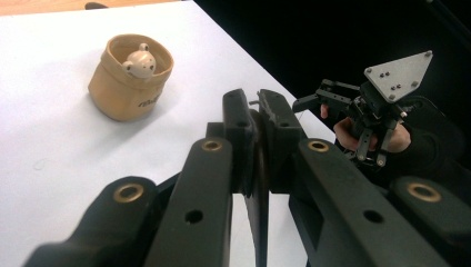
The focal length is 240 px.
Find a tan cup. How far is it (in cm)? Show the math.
Location: (124, 95)
Opposite edges: (112, 117), (148, 37)
Size in pixels = √((148 - 112)² + (117 - 37)²) = 88 px
Real size ≈ 10.7 cm
Depth = focal length × real size / size in pixels = 240 × 10.7 / 88 = 29.2 cm
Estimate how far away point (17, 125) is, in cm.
23.4
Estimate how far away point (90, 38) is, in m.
0.35
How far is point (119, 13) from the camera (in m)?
0.41
